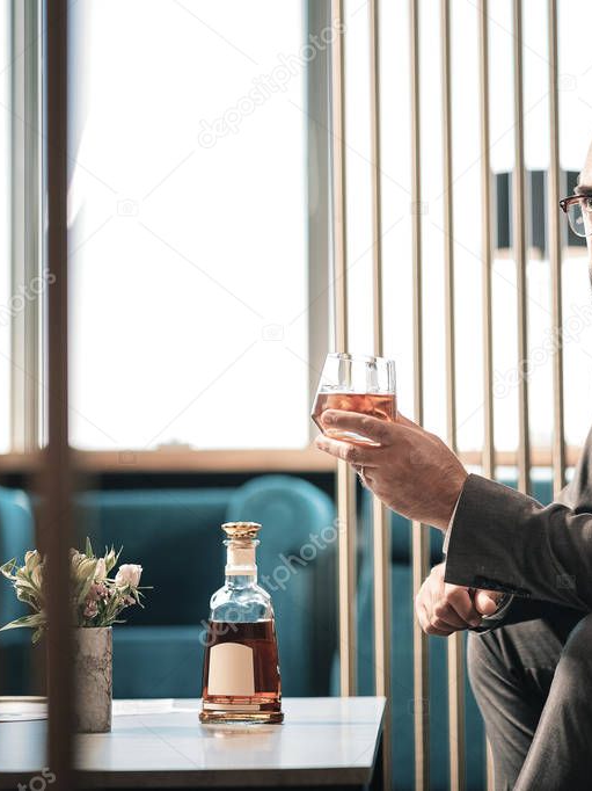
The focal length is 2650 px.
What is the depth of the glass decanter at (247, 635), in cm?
303.2
